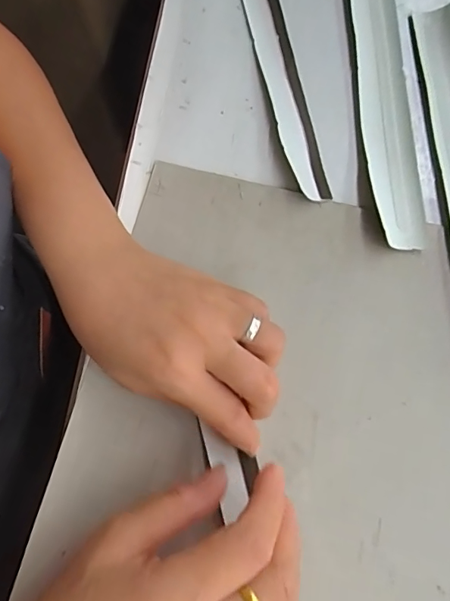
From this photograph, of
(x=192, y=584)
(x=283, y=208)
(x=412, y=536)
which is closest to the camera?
(x=192, y=584)

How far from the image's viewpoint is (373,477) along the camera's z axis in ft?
0.85

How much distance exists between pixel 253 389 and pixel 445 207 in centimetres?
17.8

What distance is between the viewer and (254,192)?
28.8 centimetres

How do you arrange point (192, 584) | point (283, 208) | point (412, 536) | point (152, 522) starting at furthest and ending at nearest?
point (283, 208) → point (412, 536) → point (152, 522) → point (192, 584)

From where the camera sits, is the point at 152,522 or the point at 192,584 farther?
the point at 152,522

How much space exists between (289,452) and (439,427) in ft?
0.27

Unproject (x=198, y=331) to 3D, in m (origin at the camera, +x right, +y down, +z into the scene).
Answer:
(-0.013, 0.014, 0.217)

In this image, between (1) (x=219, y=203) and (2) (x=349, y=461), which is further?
(1) (x=219, y=203)

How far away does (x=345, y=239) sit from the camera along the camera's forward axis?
0.930 ft

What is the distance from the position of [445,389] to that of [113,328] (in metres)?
0.18

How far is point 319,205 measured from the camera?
0.942ft

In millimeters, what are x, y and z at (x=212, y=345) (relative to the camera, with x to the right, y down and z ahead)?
(-7, 20, 218)

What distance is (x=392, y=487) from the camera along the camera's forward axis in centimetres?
25.8

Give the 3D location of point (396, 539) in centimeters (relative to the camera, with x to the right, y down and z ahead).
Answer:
(8.6, 11.9, 25.3)

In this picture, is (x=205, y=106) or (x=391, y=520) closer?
(x=391, y=520)

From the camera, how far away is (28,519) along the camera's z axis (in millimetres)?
366

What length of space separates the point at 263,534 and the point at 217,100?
0.848ft

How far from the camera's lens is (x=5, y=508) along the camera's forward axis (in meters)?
0.35

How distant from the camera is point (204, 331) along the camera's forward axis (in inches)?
8.58

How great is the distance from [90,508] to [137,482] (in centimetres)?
2.7

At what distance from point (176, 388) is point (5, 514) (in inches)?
9.01

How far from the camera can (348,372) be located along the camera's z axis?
265mm
